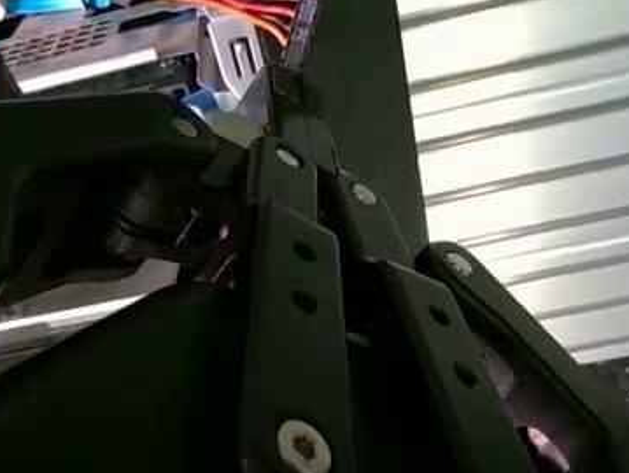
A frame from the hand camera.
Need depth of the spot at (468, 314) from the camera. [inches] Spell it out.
five inches
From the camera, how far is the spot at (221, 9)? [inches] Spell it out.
seven inches
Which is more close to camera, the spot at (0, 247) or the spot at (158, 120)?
the spot at (0, 247)
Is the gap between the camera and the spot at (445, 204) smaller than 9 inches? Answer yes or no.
no
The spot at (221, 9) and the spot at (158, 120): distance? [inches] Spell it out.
three inches
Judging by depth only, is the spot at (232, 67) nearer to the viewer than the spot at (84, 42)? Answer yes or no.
yes
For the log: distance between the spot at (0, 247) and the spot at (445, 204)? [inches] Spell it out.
fifteen inches
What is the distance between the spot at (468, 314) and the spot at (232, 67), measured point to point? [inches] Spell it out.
four inches
